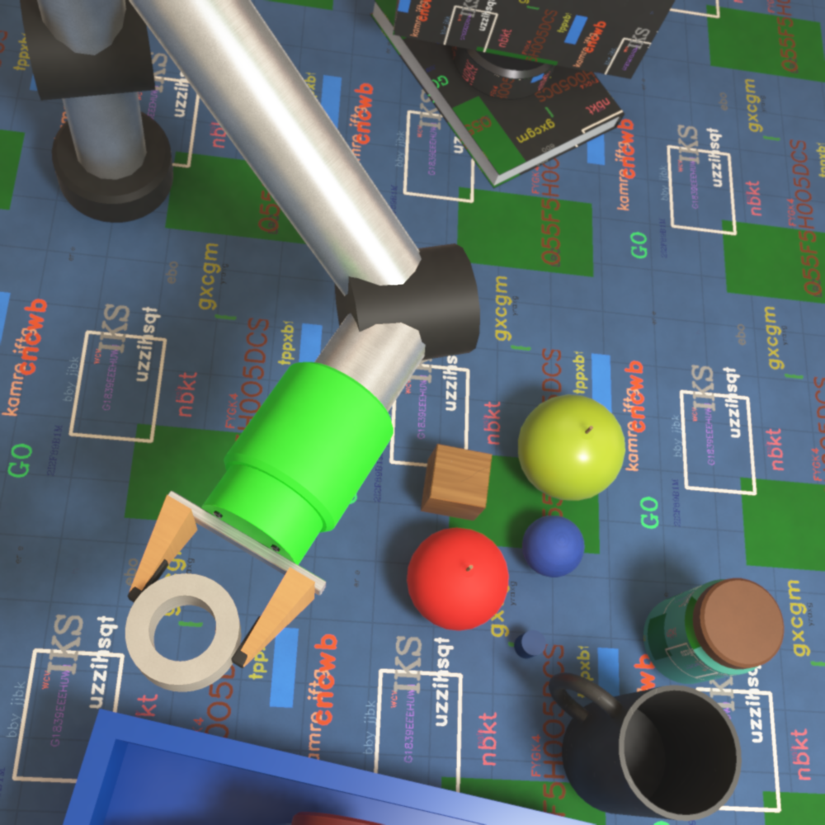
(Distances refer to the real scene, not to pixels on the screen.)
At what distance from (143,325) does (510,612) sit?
332 millimetres

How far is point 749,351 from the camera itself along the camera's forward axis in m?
0.811

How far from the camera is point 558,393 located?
0.771m

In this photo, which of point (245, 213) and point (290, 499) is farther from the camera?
point (245, 213)

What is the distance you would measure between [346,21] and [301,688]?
54.2 centimetres

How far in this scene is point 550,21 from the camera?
0.759 m

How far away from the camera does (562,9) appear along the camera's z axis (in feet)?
2.452

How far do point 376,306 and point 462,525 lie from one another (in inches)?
8.91

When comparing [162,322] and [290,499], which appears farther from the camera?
[162,322]

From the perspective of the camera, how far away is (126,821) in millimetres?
625

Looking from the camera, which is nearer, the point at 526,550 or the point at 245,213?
the point at 526,550

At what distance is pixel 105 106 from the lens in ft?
2.146

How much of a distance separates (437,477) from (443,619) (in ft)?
0.317

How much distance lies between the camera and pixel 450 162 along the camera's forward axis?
0.825m

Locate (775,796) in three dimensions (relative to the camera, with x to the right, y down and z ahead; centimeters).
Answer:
(24.7, 26.2, 69.7)

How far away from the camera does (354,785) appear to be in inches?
23.02

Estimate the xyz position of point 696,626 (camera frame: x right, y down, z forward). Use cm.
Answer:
(17.7, 13.3, 63.5)

